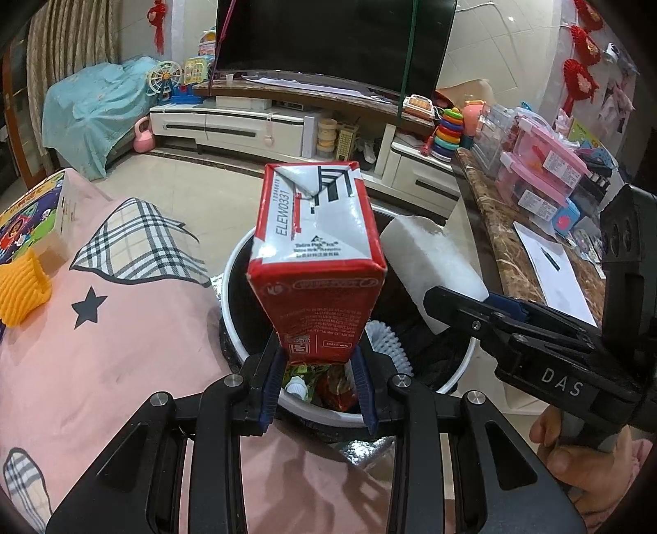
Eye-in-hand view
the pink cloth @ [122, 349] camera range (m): 0.150
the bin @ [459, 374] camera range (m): 0.137
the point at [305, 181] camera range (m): 0.074
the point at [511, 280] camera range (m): 0.293
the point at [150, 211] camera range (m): 0.265
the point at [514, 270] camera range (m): 0.306
